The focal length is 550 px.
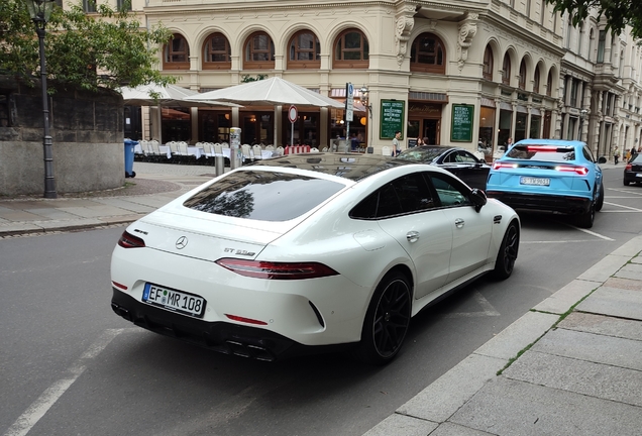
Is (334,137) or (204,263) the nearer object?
(204,263)

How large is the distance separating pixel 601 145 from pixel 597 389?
60319 millimetres

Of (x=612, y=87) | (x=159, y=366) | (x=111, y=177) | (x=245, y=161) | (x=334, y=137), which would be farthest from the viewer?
(x=612, y=87)

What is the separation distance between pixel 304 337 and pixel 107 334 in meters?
2.05

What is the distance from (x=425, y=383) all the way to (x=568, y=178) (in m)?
7.43

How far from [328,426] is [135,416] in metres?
1.14

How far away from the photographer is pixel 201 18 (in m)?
30.7

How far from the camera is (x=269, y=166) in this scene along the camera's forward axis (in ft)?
15.5

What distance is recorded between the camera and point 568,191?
9.98 metres

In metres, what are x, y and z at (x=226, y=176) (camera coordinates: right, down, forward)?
(-0.81, -0.36, 4.74)

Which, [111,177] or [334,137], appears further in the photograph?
[334,137]

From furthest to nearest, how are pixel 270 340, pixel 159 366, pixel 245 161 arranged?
1. pixel 245 161
2. pixel 159 366
3. pixel 270 340

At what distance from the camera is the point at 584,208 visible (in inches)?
392

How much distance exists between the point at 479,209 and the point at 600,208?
9.23 metres

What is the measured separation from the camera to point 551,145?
1065 centimetres

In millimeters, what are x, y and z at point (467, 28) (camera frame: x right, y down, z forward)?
(7827, -10086, 29328)

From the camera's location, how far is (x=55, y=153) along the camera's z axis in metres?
12.5

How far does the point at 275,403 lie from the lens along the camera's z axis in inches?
137

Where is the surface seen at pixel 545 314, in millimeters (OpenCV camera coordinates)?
(2050, 880, 5023)

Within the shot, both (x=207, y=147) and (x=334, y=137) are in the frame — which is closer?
(x=207, y=147)

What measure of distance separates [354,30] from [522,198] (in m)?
21.2

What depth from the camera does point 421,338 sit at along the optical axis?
15.3 ft

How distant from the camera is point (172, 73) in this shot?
103 ft
